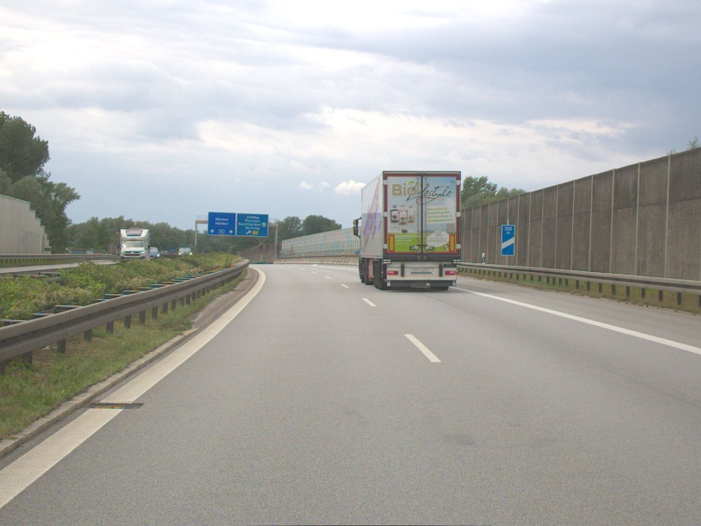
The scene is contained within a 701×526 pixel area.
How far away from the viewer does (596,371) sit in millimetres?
18507

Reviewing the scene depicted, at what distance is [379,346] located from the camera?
75.1 feet

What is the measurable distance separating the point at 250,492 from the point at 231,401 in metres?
5.32

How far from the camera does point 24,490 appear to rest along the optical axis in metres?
9.32

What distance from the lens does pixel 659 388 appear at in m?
16.1

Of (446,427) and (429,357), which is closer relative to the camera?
(446,427)

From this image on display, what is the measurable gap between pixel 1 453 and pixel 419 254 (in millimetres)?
38219

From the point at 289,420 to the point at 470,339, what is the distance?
11.8 m

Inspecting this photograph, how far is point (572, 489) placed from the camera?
934 centimetres

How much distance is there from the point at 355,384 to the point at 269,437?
4.66 m

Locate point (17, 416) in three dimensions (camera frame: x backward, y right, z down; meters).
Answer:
(-12.05, -2.67, 1.22)

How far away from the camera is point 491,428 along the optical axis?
1265 cm

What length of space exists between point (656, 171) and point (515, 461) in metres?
38.7

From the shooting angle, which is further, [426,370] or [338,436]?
[426,370]

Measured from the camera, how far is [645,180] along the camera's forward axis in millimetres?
49709

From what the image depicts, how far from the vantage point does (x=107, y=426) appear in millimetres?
12532

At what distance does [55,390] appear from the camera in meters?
13.7

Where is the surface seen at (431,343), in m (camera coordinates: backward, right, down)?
(-23.29, 1.25, 1.24)

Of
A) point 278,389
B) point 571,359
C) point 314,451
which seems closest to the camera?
point 314,451

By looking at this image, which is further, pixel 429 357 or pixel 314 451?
pixel 429 357

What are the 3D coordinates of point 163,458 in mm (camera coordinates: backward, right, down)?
(-10739, -1336, 1389)

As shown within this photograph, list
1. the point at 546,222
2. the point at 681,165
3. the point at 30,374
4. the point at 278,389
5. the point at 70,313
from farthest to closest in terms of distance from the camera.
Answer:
the point at 546,222 > the point at 681,165 > the point at 70,313 > the point at 278,389 > the point at 30,374

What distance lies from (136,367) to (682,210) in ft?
98.4
